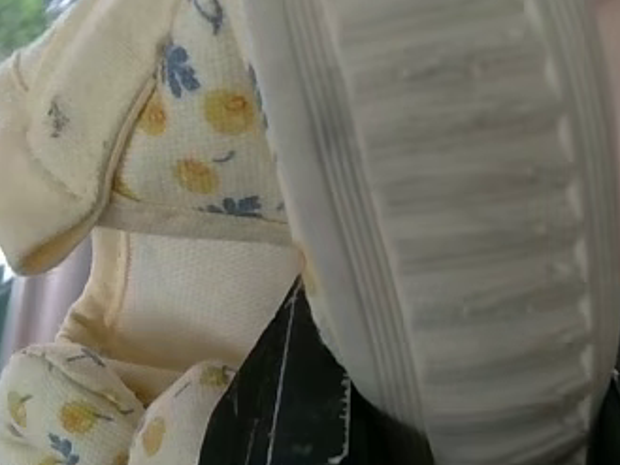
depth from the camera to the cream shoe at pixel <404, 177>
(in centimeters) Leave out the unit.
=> 5.8
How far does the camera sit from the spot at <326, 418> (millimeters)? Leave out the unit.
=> 61
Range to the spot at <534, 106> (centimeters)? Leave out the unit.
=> 5.7
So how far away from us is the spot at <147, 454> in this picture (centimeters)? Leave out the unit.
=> 11.6
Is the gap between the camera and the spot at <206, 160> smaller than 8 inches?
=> Yep
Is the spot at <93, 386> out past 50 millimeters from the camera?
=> Yep
